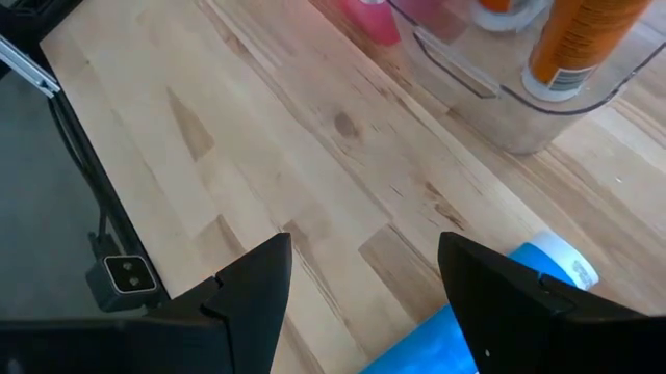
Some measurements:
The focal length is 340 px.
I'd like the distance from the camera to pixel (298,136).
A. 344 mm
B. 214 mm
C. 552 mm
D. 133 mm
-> A
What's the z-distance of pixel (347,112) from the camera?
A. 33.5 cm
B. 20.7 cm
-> A
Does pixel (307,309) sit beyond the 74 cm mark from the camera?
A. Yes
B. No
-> B
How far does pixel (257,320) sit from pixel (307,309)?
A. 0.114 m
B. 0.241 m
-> B
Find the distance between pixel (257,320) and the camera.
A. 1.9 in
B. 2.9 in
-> B
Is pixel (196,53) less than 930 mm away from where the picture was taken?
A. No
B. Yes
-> B
